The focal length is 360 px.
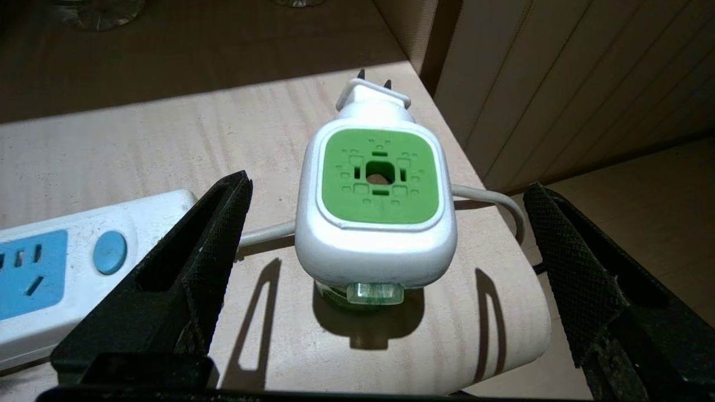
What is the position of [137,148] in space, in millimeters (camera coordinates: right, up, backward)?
(-139, 34, -228)

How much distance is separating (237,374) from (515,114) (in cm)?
79.4

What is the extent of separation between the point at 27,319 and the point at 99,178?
10.0 cm

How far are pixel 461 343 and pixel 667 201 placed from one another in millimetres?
1475

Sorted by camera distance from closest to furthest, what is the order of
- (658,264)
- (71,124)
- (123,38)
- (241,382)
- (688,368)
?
(688,368) → (241,382) → (71,124) → (123,38) → (658,264)

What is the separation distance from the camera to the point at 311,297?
0.610 ft

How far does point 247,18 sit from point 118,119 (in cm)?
13.8

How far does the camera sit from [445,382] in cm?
17.9

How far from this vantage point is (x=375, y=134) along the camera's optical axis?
12.8cm

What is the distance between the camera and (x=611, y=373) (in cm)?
7.4

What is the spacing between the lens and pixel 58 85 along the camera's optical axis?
25.3 cm

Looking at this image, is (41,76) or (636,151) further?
(636,151)

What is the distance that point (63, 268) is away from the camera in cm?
15.0

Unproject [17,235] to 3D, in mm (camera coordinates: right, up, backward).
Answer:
(-147, -15, -157)

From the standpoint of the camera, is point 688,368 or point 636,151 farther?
point 636,151

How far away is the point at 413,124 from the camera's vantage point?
13.3cm

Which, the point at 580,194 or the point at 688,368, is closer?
the point at 688,368

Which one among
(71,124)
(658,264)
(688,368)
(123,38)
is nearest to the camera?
(688,368)

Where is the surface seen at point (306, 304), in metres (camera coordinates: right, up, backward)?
(-0.026, -0.052, -0.184)

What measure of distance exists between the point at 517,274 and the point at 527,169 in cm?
97.6

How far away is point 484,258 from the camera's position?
0.673 ft

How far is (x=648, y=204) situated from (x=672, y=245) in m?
0.154

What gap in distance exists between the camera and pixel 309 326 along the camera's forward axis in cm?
17.8
